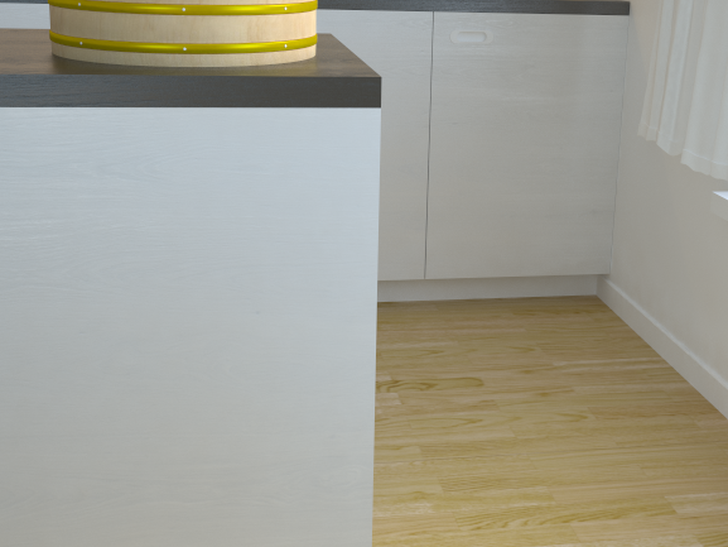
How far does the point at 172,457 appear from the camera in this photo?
5.02ft

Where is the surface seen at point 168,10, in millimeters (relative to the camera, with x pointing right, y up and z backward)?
(-251, 337, -1440)

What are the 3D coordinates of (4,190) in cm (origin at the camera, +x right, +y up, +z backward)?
(-44, 10, -140)

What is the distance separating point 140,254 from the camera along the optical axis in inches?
56.8

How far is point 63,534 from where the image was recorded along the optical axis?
5.06 feet

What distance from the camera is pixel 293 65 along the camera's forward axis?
152cm

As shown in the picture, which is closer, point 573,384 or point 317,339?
point 317,339

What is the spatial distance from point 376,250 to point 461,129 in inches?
74.1

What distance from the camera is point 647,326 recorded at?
3.19 meters

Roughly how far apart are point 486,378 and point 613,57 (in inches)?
42.6

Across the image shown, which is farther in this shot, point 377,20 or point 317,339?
point 377,20

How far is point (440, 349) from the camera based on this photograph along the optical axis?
3.14m

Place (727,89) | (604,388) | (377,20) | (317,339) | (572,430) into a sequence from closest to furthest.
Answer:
(317,339) → (727,89) → (572,430) → (604,388) → (377,20)

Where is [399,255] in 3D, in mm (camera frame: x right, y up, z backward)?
(108, 54, -3394)

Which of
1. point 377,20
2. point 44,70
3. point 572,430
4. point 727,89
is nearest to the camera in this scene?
point 44,70

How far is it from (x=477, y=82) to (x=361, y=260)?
1893 mm

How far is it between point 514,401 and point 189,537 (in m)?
1.38

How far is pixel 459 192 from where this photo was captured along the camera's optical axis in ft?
11.0

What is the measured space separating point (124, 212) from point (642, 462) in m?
1.49

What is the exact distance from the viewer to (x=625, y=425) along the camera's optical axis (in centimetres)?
267

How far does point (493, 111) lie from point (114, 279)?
204 cm

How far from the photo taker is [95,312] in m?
1.46

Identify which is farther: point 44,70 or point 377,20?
point 377,20
